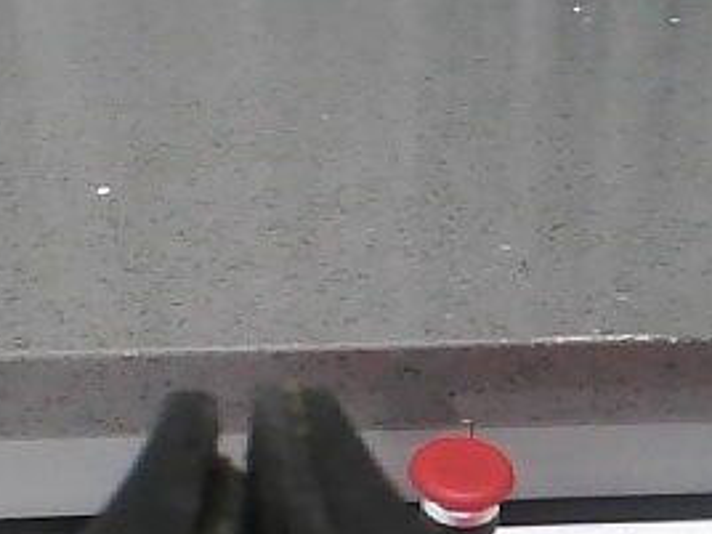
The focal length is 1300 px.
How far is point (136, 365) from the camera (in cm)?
53.1
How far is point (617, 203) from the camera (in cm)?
65.1
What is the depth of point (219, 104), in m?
0.786
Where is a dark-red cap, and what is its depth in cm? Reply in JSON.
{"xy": [463, 474], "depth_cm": 48.7}
